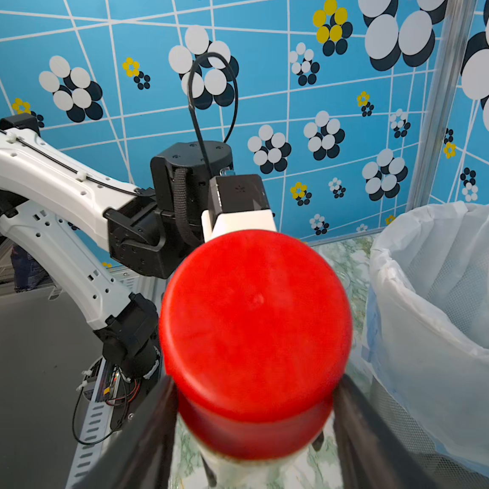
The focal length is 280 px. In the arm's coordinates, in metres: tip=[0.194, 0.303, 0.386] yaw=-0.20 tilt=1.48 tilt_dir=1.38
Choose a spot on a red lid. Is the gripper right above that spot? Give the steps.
Red lid: pixel (253, 323)
Where the gripper would land: (248, 390)
Offset right in the picture ≈ 0.004 m
Offset up in the picture ≈ 0.003 m
Picture right, in the arm's axes = (cos(yaw), sin(yaw)) = (cos(-0.20), sin(-0.20)) = (0.980, -0.199)
Picture up, in the arm's axes = (-sin(yaw), cos(yaw)) = (0.199, 0.980)
Move = offset right * picture right + offset up * picture up = 0.004 * (0.980, -0.199) + 0.003 * (0.199, 0.980) = (0.005, 0.002) m
Goal = tip + move = (0.194, 0.303) + (0.005, 0.002) = (0.199, 0.305) m
Distance to move = sqrt(0.005^2 + 0.002^2) = 0.005 m
Lined up (within 0.02 m)? 0.005 < 0.02, so yes
